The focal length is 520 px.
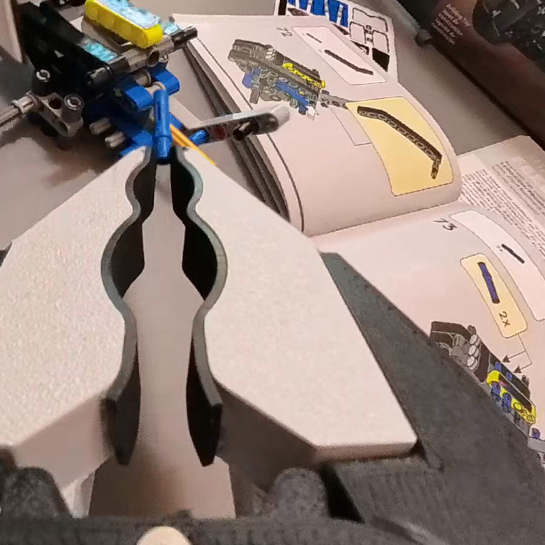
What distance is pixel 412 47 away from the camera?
1.092ft

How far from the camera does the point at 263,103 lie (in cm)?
22.7

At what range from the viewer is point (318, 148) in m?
0.228

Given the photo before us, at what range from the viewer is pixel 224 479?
0.166 m

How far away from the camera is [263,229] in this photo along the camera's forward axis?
102mm

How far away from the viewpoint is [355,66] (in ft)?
0.907

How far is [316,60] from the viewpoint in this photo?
0.267 meters

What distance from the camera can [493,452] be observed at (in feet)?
0.242

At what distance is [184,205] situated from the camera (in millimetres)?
120
